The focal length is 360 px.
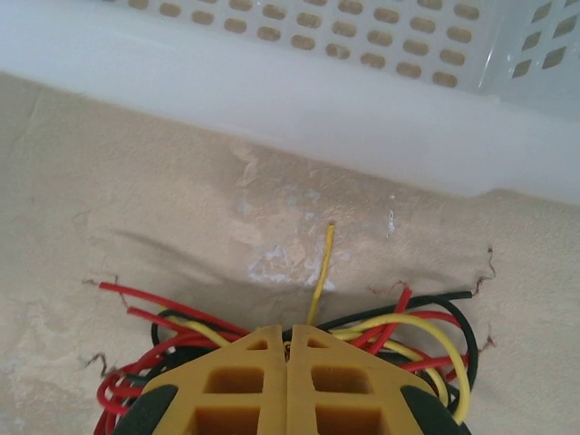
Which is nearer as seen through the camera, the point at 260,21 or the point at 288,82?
the point at 288,82

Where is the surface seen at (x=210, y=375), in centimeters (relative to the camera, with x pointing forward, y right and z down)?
(7.0, -1.5, 3.1)

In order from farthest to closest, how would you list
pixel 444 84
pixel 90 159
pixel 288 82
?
pixel 90 159
pixel 444 84
pixel 288 82

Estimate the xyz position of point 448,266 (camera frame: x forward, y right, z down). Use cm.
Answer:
(16.2, 7.3, 2.3)

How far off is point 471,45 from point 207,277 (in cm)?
15.7

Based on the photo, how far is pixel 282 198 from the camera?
0.17 metres

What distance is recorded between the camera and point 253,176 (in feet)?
0.56

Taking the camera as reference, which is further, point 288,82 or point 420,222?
point 420,222

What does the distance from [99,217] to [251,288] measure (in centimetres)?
8.5

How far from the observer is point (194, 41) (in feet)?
0.20

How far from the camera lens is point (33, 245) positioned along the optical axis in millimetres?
184

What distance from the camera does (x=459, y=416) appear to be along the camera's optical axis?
139mm

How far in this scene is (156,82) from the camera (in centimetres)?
6.4

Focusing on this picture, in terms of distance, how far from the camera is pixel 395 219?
163mm

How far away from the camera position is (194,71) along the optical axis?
2.45 inches

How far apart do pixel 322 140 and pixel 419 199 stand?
113 millimetres

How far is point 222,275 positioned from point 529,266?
141 mm
